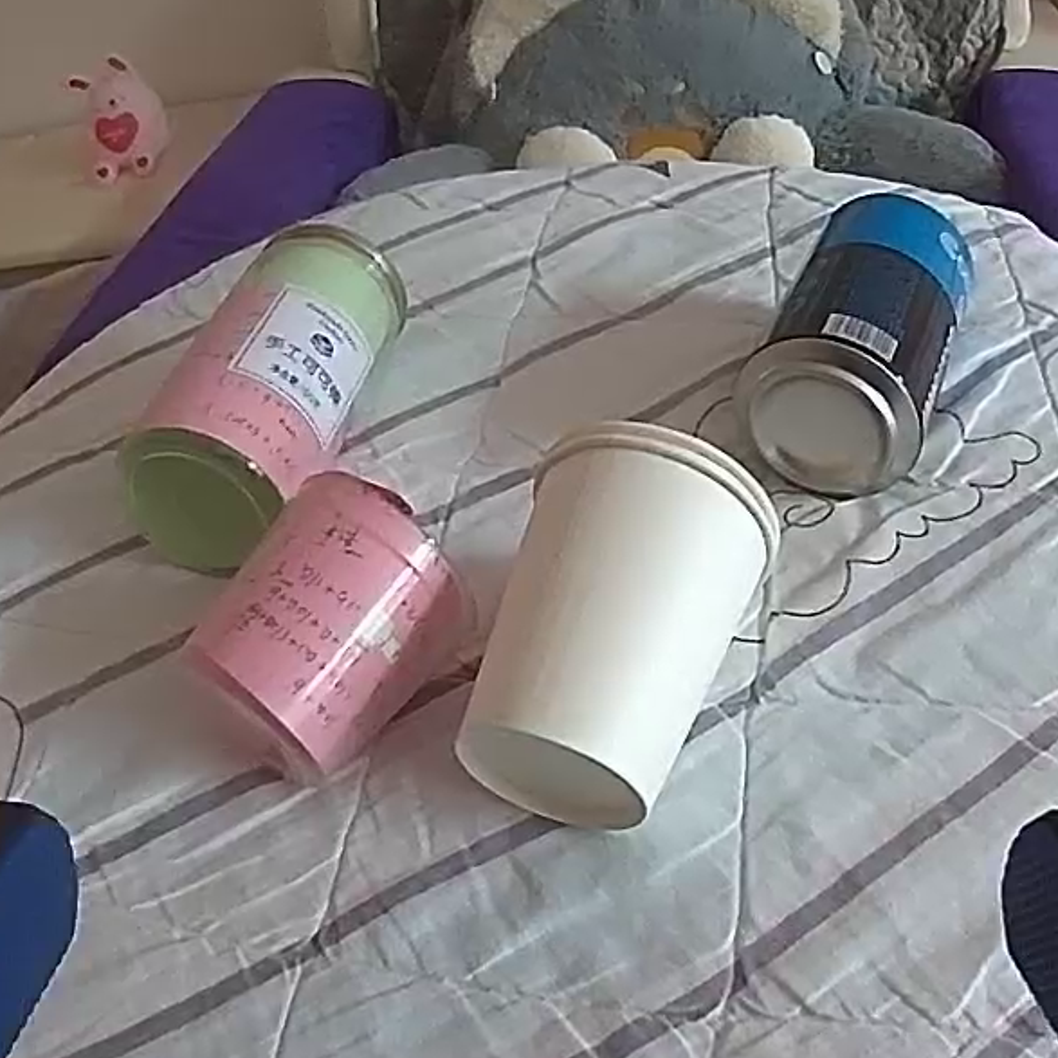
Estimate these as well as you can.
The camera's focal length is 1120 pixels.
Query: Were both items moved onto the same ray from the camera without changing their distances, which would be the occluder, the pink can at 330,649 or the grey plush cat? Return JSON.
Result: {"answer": "the pink can"}
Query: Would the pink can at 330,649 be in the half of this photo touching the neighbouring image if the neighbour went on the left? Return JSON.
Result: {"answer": "yes"}
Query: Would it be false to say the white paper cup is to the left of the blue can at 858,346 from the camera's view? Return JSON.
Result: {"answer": "no"}
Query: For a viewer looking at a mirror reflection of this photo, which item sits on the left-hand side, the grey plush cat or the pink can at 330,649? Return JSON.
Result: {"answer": "the grey plush cat"}
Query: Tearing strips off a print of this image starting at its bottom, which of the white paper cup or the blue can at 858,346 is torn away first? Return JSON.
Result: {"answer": "the white paper cup"}
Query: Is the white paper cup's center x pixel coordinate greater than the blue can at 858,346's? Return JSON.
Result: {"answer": "no"}
